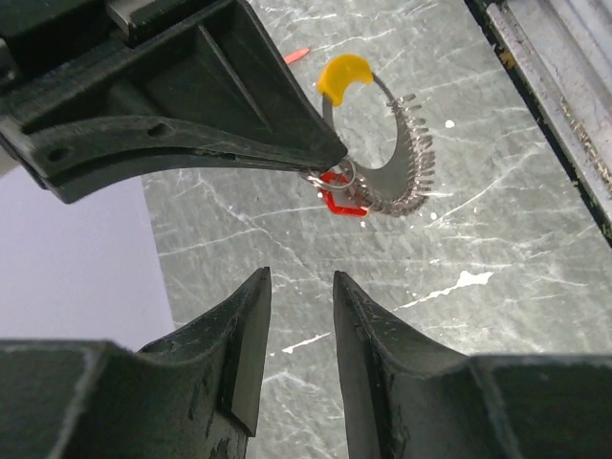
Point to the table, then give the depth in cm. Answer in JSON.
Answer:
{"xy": [516, 191], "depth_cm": 38.4}

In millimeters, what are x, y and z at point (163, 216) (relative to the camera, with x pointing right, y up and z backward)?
(-304, 33, -798)

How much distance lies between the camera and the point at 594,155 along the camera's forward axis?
34.5 centimetres

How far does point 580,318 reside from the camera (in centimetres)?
34.9

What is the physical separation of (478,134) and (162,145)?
1.207 ft

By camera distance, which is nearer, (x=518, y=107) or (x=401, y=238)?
(x=518, y=107)

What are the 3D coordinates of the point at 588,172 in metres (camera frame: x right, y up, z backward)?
(0.265, 0.056, -0.347)

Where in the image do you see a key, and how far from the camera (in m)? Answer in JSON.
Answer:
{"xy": [341, 200], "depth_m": 0.183}

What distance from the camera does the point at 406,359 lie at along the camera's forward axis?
0.07 metres

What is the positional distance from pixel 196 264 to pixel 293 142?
0.60m

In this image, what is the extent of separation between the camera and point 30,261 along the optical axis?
2.086ft

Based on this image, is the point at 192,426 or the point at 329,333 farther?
the point at 329,333

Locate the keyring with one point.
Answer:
[413,172]

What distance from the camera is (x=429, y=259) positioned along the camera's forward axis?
0.44 metres

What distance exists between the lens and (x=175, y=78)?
147mm

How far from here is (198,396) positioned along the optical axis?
0.06 meters

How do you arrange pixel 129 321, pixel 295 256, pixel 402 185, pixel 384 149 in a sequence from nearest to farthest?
pixel 402 185 → pixel 384 149 → pixel 295 256 → pixel 129 321

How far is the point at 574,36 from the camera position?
356 millimetres

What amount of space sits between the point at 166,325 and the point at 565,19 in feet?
2.59

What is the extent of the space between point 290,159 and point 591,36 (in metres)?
0.36
